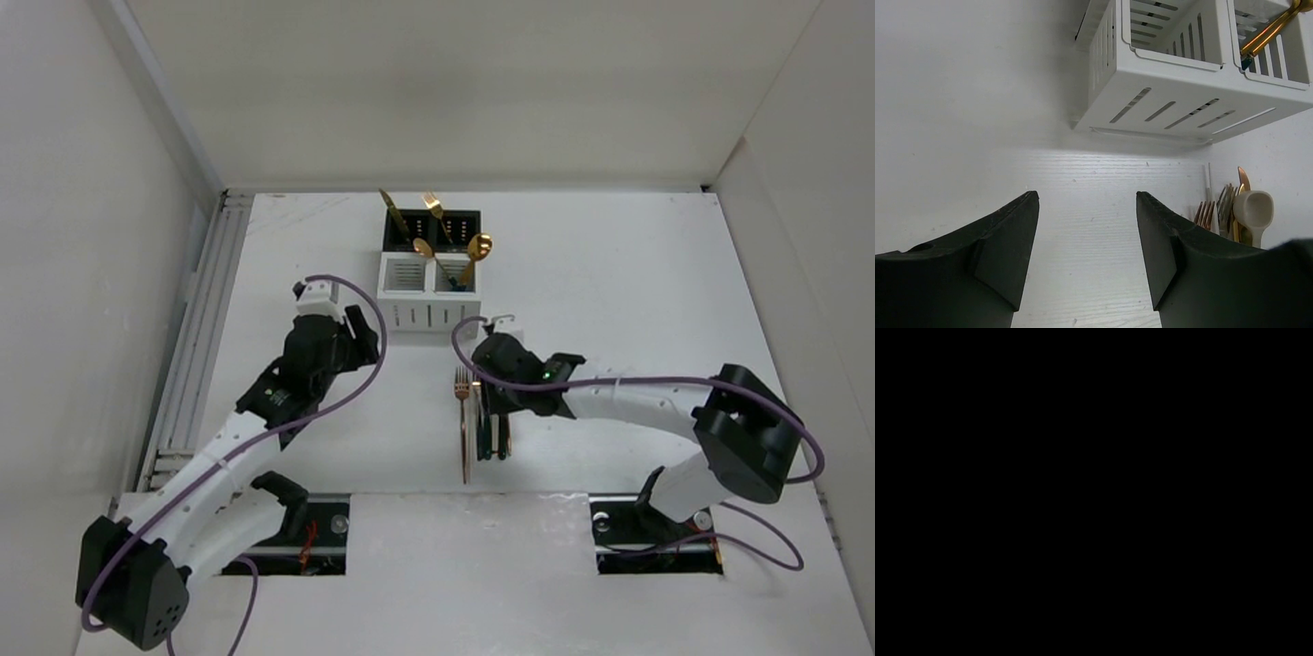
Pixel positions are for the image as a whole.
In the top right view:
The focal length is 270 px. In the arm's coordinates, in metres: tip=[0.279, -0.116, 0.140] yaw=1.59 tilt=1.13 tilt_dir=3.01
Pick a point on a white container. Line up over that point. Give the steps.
White container: pixel (1183, 89)
Where the gripper would land: (1051, 210)
Gap right in the image ≈ 0.077 m
Gap up in the image ≈ 0.082 m
Image right, in the arm's axes = (cos(yaw), sin(yaw)) = (cos(1.59), sin(1.59)) = (-0.019, 1.000)
Image up, in the arm's axes = (-sin(yaw), cos(yaw)) = (-1.000, -0.019)
Move = gap right × image right + gap up × image up = 0.077 × (-0.019, 1.000) + 0.082 × (-1.000, -0.019) = (-0.083, 0.075) m
Goal = tip + move = (0.279, -0.116) + (-0.083, 0.075) = (0.196, -0.041) m
Distance to move = √((-0.083)² + 0.075²) = 0.112 m
Lined up to begin with (within 0.02 m)? 0.112 ≥ 0.02, so no
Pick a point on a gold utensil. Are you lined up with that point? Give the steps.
Gold utensil: pixel (1268, 31)
Where the gripper would land: (1051, 210)
Gap right in the image ≈ 0.182 m
Gap up in the image ≈ 0.163 m
Image right, in the arm's axes = (cos(yaw), sin(yaw)) = (cos(1.59), sin(1.59)) = (-0.019, 1.000)
Image up, in the arm's axes = (-sin(yaw), cos(yaw)) = (-1.000, -0.019)
Move = gap right × image right + gap up × image up = 0.182 × (-0.019, 1.000) + 0.163 × (-1.000, -0.019) = (-0.166, 0.179) m
Goal = tip + move = (0.279, -0.116) + (-0.166, 0.179) = (0.113, 0.063) m
Distance to move = √((-0.166)² + 0.179²) = 0.244 m
Lined up (within 0.02 m)? 0.244 ≥ 0.02, so no
